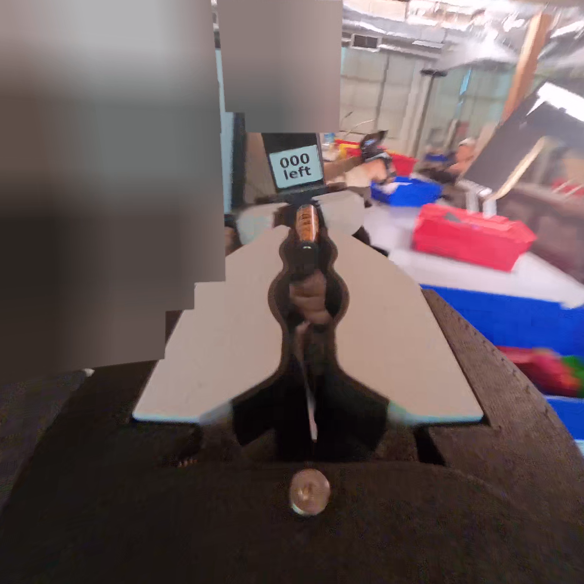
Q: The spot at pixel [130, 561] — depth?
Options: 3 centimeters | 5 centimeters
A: 5 centimeters
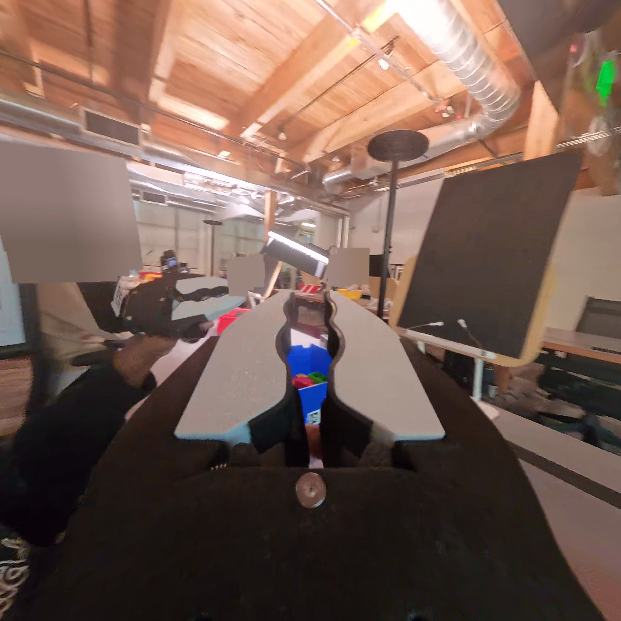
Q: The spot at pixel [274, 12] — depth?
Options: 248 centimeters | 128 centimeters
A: 248 centimeters
